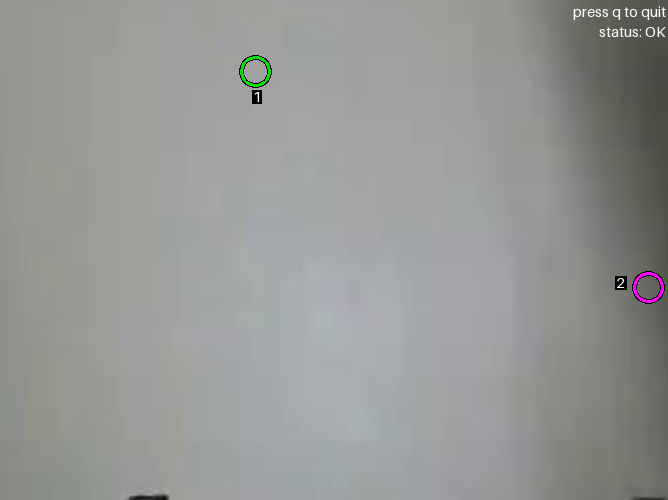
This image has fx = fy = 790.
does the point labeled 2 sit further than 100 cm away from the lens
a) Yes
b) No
b
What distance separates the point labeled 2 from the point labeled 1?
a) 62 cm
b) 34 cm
b
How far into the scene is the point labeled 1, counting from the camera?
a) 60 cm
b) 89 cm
a
